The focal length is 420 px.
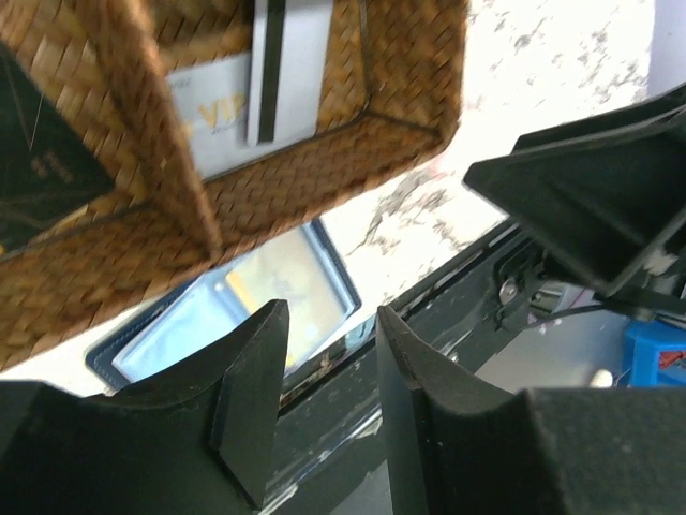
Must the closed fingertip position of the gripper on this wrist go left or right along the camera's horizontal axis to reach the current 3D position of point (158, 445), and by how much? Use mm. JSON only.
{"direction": "left", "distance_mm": 17}

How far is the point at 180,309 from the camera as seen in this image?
0.767 feet

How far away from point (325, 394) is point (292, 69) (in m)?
0.236

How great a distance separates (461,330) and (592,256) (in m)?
0.274

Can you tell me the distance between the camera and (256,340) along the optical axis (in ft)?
0.344

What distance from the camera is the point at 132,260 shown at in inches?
6.94

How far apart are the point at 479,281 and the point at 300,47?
0.954 ft

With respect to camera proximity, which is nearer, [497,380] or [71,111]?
[71,111]

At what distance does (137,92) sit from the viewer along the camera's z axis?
14.6 cm

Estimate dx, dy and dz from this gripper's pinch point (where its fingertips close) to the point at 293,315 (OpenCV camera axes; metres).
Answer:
(-0.029, 0.017, 0.130)

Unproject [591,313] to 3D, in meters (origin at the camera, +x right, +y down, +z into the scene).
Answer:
(0.368, 0.077, 0.625)

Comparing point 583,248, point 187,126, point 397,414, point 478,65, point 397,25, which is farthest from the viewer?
point 478,65

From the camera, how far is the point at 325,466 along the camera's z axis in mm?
349

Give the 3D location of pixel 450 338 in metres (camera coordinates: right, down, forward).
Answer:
(0.105, 0.076, 0.420)

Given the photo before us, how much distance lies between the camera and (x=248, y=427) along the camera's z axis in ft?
0.309

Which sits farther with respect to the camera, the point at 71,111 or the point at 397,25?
the point at 397,25

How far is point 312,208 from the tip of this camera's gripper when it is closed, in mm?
62

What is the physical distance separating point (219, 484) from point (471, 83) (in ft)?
1.156

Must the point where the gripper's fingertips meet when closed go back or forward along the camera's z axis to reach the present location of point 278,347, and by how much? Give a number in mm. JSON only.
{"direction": "back", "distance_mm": 20}

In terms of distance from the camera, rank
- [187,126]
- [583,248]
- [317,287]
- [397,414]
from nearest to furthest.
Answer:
[397,414] → [583,248] → [187,126] → [317,287]

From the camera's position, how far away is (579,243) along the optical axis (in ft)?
0.544

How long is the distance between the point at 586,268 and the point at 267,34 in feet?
0.595

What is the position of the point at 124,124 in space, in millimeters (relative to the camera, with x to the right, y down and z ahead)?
(-101, -63, 191)

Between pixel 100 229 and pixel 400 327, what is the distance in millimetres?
161

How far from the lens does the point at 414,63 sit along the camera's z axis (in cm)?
23.4

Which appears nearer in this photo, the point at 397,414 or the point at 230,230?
the point at 397,414

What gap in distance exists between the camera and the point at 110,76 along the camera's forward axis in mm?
167
